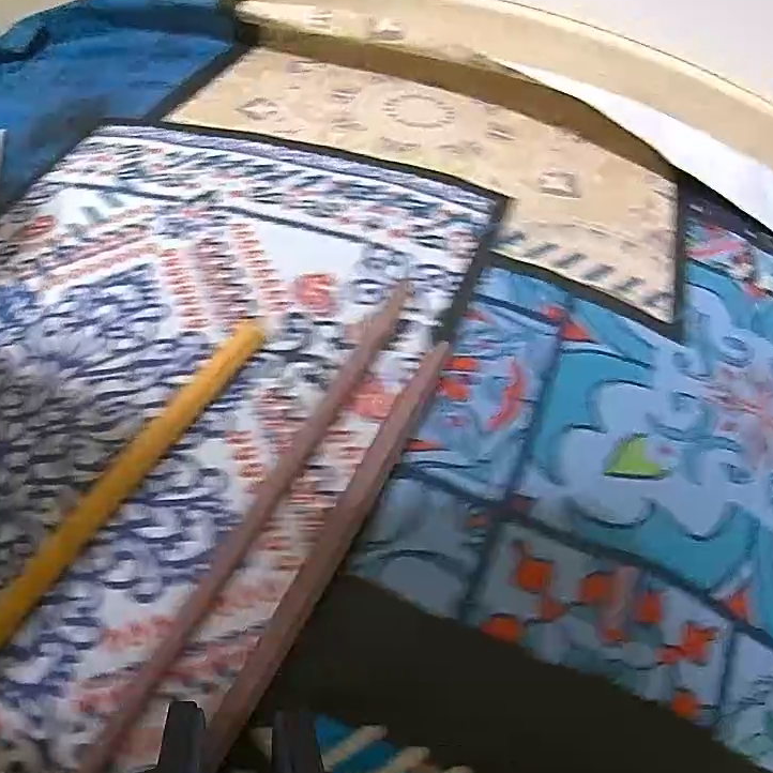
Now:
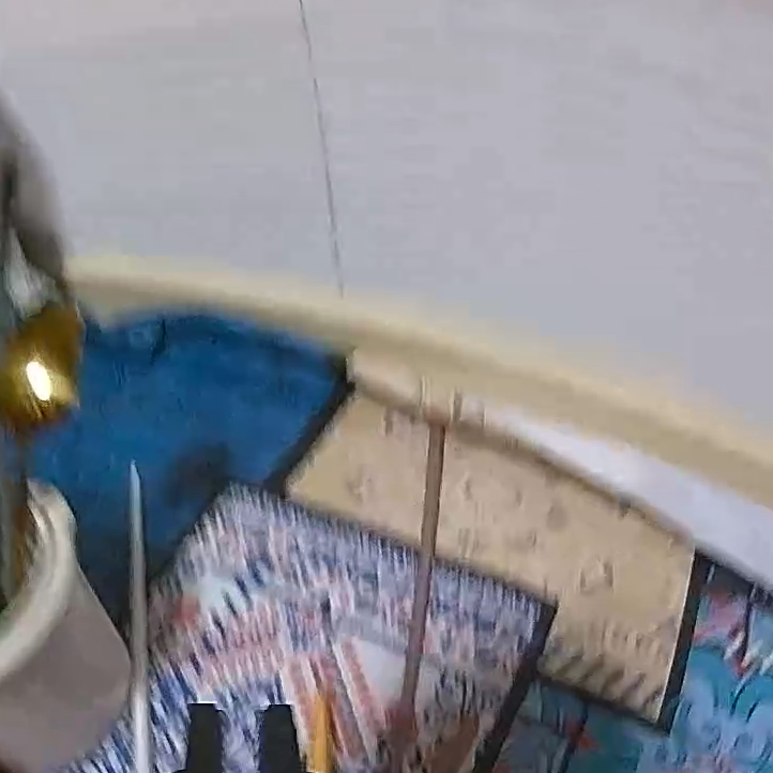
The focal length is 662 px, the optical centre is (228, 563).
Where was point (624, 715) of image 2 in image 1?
[623, 311]
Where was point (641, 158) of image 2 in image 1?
out of view
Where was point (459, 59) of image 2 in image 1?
out of view
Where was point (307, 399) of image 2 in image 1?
[198, 57]
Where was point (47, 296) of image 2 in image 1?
out of view
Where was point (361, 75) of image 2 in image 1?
out of view
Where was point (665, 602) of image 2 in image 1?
[649, 217]
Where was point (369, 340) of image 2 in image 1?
out of view
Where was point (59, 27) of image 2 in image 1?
out of view
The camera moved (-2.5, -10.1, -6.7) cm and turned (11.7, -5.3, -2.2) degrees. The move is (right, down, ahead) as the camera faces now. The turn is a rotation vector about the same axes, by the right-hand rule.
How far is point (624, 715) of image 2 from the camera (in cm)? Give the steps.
Same point in image 1: (623, 311)
Lens distortion: too large to triangulate
Depth: about 23.2 cm
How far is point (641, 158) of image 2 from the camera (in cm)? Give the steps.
Same point in image 1: out of view, so can't triangulate
Depth: about 19.4 cm
